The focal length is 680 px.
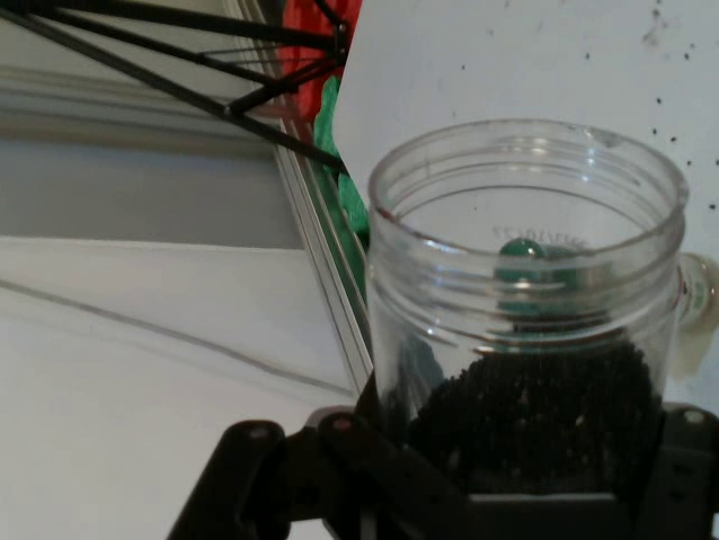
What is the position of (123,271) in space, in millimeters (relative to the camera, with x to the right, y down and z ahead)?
(-289, 1, 840)

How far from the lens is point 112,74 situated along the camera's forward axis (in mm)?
1058

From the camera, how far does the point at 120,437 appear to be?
0.664 metres

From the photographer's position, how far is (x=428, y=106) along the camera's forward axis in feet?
1.939

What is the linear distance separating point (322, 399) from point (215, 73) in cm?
68.0

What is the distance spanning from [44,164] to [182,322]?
35.0 centimetres

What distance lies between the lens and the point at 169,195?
985 mm

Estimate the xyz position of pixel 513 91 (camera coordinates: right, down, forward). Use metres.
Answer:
(0.107, -0.124, 0.475)

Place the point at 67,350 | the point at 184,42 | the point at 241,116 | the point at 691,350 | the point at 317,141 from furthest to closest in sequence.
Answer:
1. the point at 184,42
2. the point at 317,141
3. the point at 241,116
4. the point at 67,350
5. the point at 691,350

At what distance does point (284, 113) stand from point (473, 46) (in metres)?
0.637

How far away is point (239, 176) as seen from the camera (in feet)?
3.520

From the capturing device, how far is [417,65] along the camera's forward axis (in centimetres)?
61.4

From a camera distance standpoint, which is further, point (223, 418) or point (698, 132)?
point (223, 418)

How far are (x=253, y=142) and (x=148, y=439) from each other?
0.593 m

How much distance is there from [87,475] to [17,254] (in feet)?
1.039

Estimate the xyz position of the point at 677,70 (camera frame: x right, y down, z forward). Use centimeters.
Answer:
(15.9, -10.0, 34.4)

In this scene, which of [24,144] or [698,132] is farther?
[24,144]

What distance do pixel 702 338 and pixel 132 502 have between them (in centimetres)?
50.1

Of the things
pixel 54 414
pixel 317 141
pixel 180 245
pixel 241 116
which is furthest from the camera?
pixel 317 141

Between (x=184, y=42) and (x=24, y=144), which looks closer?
(x=24, y=144)

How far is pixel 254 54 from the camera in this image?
1.224 m

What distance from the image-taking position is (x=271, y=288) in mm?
888

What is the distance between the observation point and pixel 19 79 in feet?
3.208
